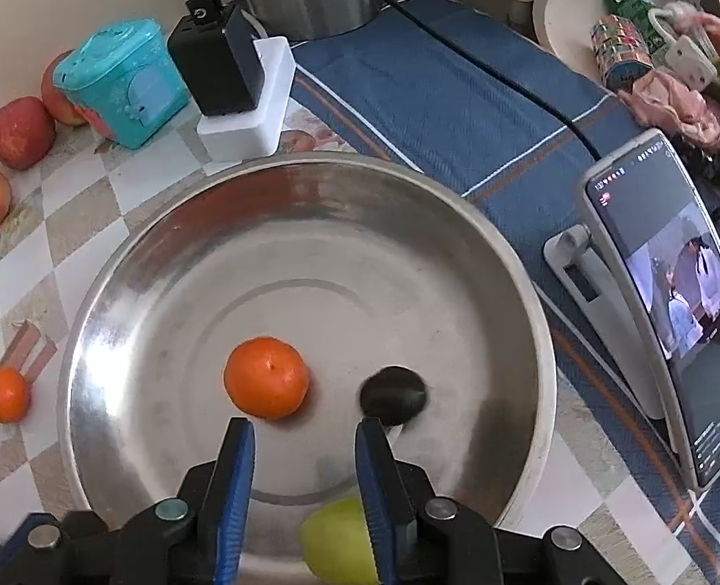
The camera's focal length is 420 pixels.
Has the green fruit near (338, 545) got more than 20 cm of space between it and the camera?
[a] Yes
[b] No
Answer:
b
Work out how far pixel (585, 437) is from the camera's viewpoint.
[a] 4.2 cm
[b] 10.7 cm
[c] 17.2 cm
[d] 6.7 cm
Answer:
c
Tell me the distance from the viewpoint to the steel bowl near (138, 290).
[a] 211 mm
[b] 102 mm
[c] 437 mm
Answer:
a
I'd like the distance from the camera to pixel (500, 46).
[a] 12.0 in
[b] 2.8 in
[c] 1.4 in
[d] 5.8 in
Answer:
a
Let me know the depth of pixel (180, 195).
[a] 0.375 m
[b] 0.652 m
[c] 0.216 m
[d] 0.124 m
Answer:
c
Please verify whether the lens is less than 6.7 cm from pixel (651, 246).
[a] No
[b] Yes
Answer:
a
